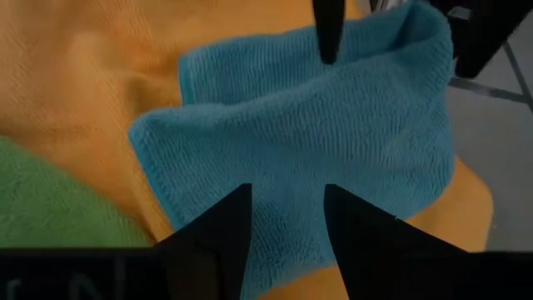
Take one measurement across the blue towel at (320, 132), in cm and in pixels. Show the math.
Real size ≈ 14.3 cm
Endpoints: (159, 200), (448, 80)
Size in pixels = √((448 - 159)² + (200 - 80)²) = 313 px
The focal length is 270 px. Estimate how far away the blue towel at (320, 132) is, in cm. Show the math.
Distance = focal length · real size / size in pixels = 270 · 14.3 / 313 = 12.3 cm
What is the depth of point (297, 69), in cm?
13.1
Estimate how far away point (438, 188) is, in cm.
14.7
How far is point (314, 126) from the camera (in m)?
0.12
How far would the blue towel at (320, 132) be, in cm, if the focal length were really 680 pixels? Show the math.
Distance = focal length · real size / size in pixels = 680 · 14.3 / 313 = 31.1 cm
